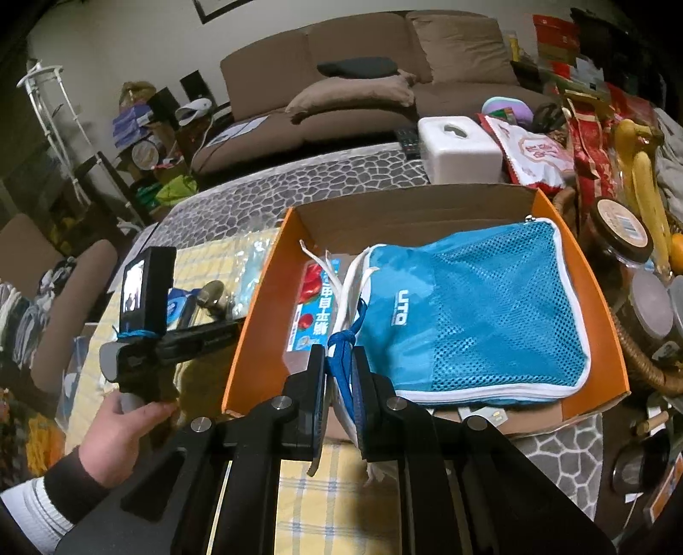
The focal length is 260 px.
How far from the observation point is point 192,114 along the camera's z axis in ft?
3.386

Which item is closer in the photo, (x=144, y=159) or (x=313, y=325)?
(x=313, y=325)

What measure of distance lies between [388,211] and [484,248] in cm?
11.6

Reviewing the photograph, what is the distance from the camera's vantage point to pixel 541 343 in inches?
6.28

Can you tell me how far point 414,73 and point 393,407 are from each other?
1.596 m

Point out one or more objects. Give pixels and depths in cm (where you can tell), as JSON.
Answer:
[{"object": "blue strap", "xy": [342, 342], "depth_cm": 12.3}, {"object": "blue mesh pouch", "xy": [474, 307]}, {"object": "red-printed packet", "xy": [312, 299], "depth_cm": 26.4}, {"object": "white tissue box", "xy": [459, 149], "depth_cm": 30.9}]

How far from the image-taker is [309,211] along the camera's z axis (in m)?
0.301

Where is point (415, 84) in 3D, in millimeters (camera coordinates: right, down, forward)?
(403, -1010, 1010)

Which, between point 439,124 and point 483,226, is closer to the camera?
point 483,226

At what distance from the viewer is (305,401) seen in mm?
85

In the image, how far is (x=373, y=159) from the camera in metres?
0.526

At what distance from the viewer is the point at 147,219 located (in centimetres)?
125.9

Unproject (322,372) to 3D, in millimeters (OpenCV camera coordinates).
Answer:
(-5, 36, 102)

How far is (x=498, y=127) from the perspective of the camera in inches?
13.51

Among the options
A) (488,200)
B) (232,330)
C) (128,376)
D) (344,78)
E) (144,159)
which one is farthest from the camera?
(144,159)

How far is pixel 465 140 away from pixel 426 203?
0.164 metres

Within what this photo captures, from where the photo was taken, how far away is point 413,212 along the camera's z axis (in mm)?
285

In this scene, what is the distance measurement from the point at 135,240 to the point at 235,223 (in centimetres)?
88.3
